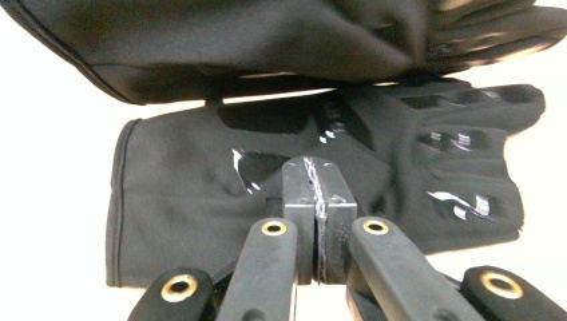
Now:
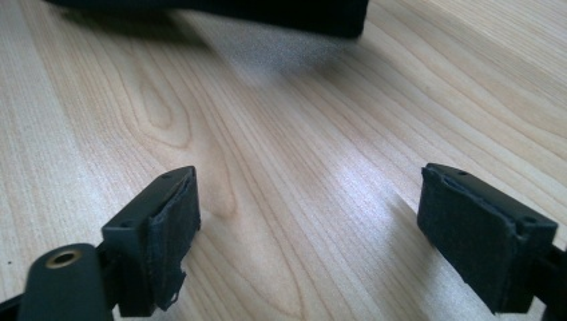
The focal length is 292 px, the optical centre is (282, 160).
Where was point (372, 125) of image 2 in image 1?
out of view
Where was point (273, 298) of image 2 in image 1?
out of view
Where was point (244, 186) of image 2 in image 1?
out of view
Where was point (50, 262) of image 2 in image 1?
on the gripper
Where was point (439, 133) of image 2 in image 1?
out of view
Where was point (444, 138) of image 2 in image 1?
out of view
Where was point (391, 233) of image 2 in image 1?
out of view
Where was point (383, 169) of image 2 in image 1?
out of view
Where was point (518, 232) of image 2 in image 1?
on the gripper
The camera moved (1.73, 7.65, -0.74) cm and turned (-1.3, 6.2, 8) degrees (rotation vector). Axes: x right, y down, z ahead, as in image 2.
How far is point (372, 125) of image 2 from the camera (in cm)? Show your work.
In image 1: out of view, so can't triangulate
Depth ~ 12.3 cm
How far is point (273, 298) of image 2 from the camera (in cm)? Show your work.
In image 1: out of view, so can't triangulate
Depth ~ 9.1 cm
